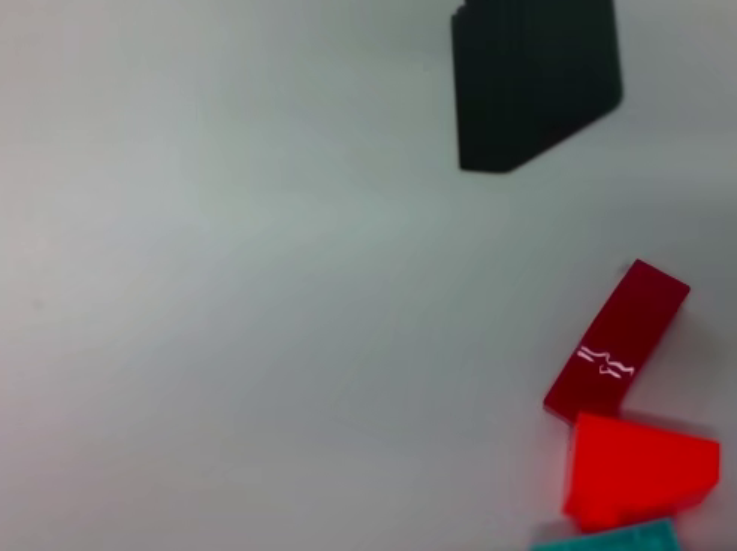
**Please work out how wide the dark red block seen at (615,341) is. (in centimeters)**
1.6 cm.

